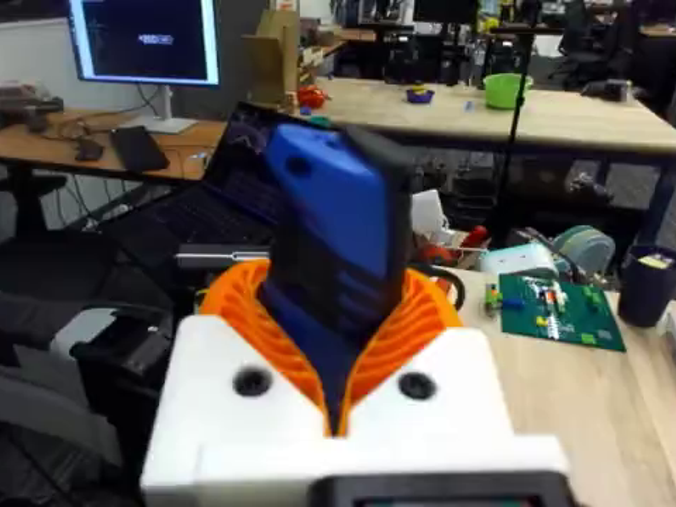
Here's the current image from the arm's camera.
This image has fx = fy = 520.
- camera to point (548, 59) distance pls
Give it in centimetres.
- About 654 cm
- the depth at point (166, 133)? Give it in centimetres.
- About 193 cm
- I need to know if point (472, 78) is closer than 1000 cm to the camera.
- Yes
- Please report the distance between the lens and point (638, 144). Give it in centimetres.
- About 206 cm
- Where along the depth axis is point (266, 207), counting from the camera? Give it in centimetres.
- About 102 cm
